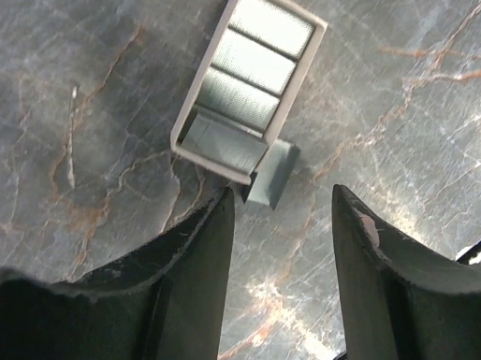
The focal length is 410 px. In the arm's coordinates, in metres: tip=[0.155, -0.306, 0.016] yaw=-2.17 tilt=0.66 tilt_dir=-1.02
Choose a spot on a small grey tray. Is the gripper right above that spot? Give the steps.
Small grey tray: pixel (250, 80)
Spot straight below the gripper: (274, 187)
Error right in the picture ≈ -0.010 m
Error up in the picture ≈ 0.043 m
Picture right, in the arm's axes = (cos(yaw), sin(yaw)) = (cos(-2.17), sin(-2.17)) = (-0.564, -0.826)
Picture up, in the arm's axes = (-sin(yaw), cos(yaw)) = (0.826, -0.564)
Move = error right · picture right + error up · picture up = -0.010 · (-0.564, -0.826) + 0.043 · (0.826, -0.564) = (0.041, -0.016) m
Goal = tip + move = (0.155, -0.306) + (0.041, -0.016) = (0.196, -0.322) m
Length of the move = √(0.041² + (-0.016)²) = 0.044 m
Lined up (within 0.02 m)? 0.044 ≥ 0.02, so no
